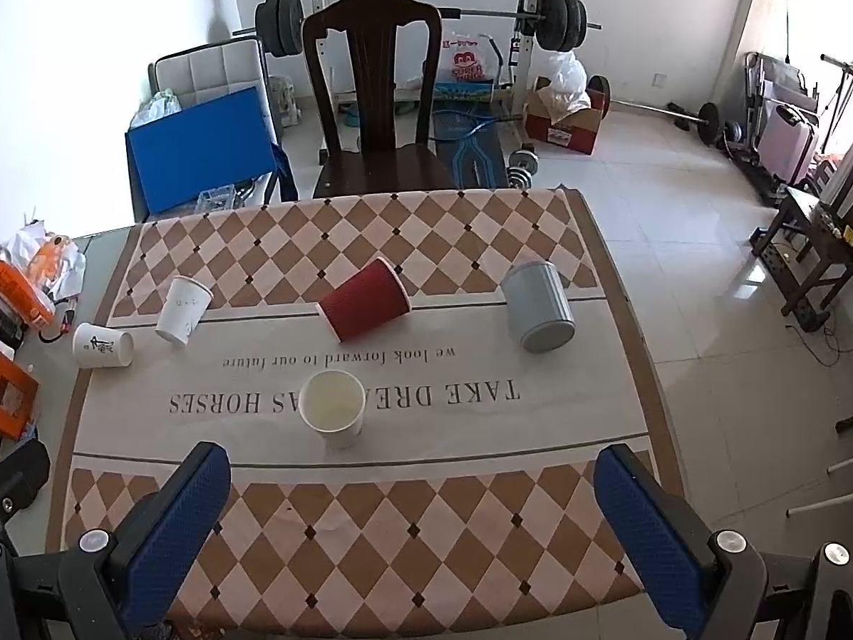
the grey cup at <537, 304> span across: 8.4 cm.
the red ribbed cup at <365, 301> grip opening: 7.6 cm.
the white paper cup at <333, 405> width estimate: 7.7 cm.
